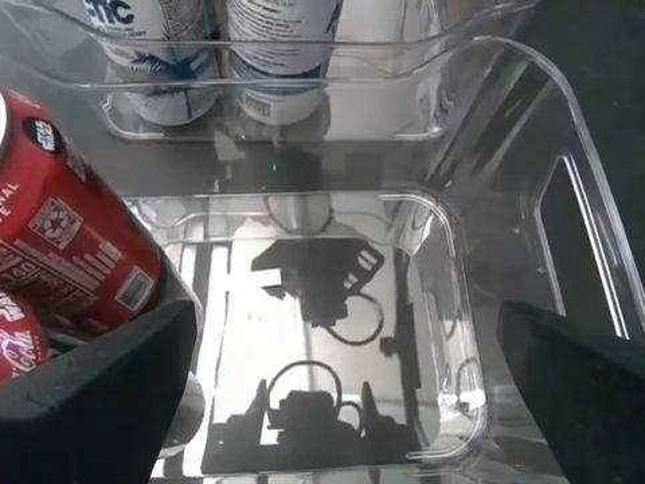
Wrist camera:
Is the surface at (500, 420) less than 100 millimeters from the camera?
no
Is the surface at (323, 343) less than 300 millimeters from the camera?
yes
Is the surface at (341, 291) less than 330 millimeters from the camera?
yes
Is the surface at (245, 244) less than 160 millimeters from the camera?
no
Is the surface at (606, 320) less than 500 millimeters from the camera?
yes
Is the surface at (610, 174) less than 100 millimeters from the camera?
no
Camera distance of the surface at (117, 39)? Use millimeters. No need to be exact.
Estimated at 206 millimeters.
